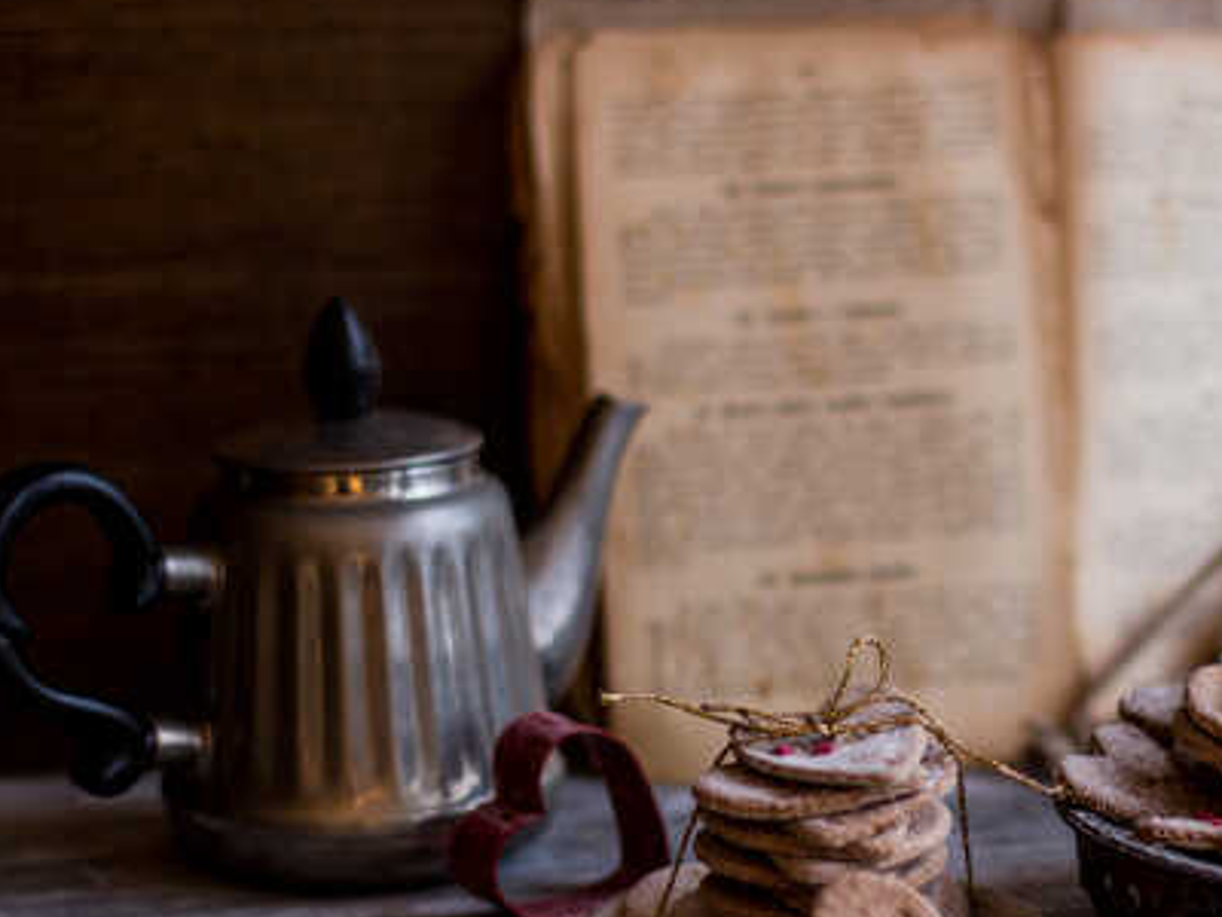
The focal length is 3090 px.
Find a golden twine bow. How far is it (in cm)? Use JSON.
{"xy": [838, 722], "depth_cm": 77.2}
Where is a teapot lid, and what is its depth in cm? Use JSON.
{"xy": [346, 414], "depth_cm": 85.7}
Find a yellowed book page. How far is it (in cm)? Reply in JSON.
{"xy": [826, 368], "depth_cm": 97.8}
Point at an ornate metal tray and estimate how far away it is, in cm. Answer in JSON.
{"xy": [1214, 894], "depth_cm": 75.1}
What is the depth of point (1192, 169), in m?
1.000
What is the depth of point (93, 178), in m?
0.952
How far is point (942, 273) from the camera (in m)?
0.982
